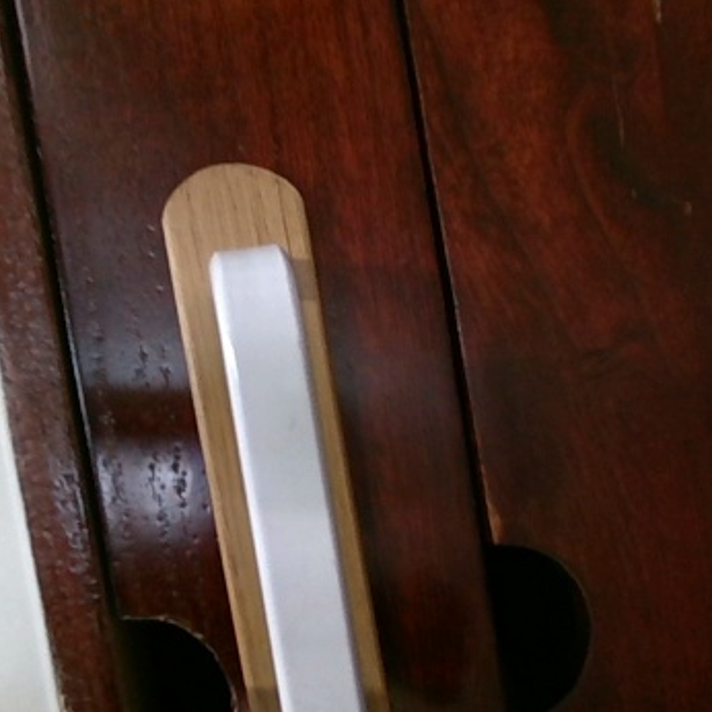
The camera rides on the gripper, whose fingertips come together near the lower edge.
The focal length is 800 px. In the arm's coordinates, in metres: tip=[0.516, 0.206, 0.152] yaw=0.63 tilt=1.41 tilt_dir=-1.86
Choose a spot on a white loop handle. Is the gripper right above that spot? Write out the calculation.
White loop handle: at (293, 597)
Where the gripper would land: (490, 660)
Error right in the picture ≈ -0.001 m
Error up in the picture ≈ 0.038 m
Picture right, in the arm's axes = (cos(yaw), sin(yaw)) = (cos(0.63), sin(0.63)) = (0.808, 0.589)
Picture up, in the arm's axes = (-sin(yaw), cos(yaw)) = (-0.589, 0.808)
Move = error right × picture right + error up × picture up = -0.001 × (0.808, 0.589) + 0.038 × (-0.589, 0.808) = (-0.023, 0.030) m
Goal = tip + move = (0.516, 0.206) + (-0.023, 0.030) = (0.493, 0.236) m
Length of the move = √((-0.023)² + 0.030²) = 0.038 m
Lined up (within 0.02 m)? 0.038 ≥ 0.02, so no
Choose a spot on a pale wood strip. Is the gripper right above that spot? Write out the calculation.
Pale wood strip: at (235, 204)
Where the gripper would land: (490, 660)
Error right in the picture ≈ -0.069 m
Error up in the picture ≈ 0.073 m
Picture right, in the arm's axes = (cos(yaw), sin(yaw)) = (cos(0.63), sin(0.63)) = (0.808, 0.589)
Picture up, in the arm's axes = (-sin(yaw), cos(yaw)) = (-0.589, 0.808)
Move = error right × picture right + error up × picture up = -0.069 × (0.808, 0.589) + 0.073 × (-0.589, 0.808) = (-0.099, 0.018) m
Goal = tip + move = (0.516, 0.206) + (-0.099, 0.018) = (0.417, 0.224) m
Length of the move = √((-0.099)² + 0.018²) = 0.101 m
Lined up (within 0.02 m)? 0.101 ≥ 0.02, so no
